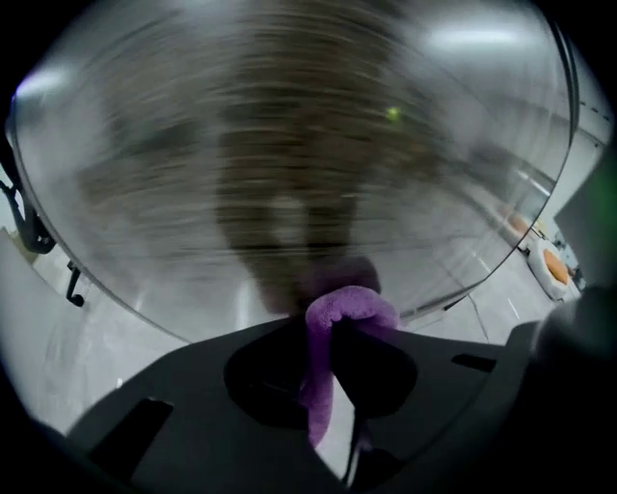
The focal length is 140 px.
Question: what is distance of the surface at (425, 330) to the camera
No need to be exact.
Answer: The estimated depth of the surface at (425, 330) from the camera is 0.40 m.

